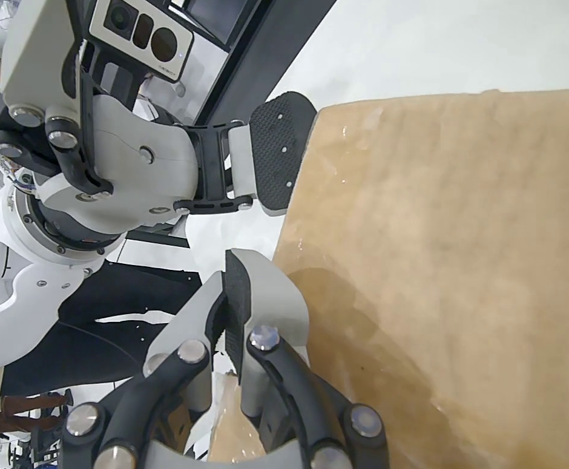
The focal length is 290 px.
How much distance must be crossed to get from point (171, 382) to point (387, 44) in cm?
34.7

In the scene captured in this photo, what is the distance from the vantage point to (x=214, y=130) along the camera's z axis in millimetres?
162

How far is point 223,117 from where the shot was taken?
0.815 meters

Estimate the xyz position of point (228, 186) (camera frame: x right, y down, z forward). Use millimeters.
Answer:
(-32, -24, 161)

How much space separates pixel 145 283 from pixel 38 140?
2.341ft

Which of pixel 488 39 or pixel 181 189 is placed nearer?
pixel 181 189

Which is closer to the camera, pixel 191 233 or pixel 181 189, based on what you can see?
pixel 181 189

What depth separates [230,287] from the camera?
0.106 meters

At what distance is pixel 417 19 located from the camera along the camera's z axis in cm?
28.8

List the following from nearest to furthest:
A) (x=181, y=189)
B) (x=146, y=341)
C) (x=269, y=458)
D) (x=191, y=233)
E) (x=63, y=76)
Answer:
(x=269, y=458)
(x=63, y=76)
(x=181, y=189)
(x=191, y=233)
(x=146, y=341)

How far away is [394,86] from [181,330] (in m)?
0.300

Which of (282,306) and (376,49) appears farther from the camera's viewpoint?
(376,49)

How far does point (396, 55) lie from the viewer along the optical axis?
0.298 meters

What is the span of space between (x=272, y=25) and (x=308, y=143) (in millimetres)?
766

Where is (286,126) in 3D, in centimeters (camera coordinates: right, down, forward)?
(0.0, -5.3, 15.5)

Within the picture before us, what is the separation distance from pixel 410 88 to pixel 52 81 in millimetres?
288

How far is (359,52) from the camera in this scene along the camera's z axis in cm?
32.5

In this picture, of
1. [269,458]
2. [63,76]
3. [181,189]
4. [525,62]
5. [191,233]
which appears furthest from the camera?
[191,233]

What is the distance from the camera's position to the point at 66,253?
0.576 ft

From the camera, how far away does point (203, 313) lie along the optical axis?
0.315 ft

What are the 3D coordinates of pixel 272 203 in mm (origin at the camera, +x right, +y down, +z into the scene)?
(-7, -13, 152)

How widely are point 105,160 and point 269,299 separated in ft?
0.300

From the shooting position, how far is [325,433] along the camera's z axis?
0.061 metres
